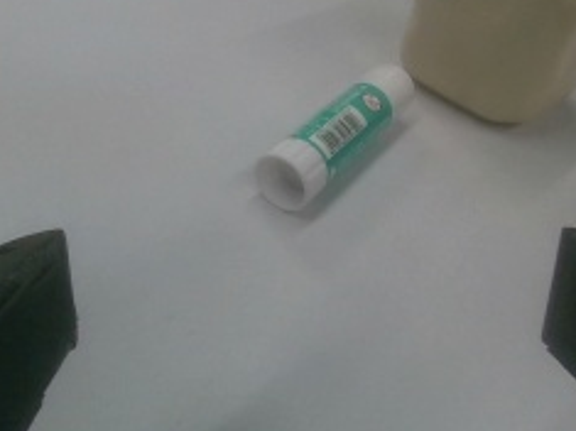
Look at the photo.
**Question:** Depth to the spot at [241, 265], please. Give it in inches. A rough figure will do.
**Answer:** 7

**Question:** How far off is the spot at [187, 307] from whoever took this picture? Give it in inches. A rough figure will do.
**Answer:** 7

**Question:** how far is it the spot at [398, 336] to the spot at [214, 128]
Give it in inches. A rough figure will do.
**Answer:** 5

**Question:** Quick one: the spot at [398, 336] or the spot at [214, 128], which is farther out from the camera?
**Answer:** spot at [214, 128]

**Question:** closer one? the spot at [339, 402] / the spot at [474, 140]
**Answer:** spot at [339, 402]

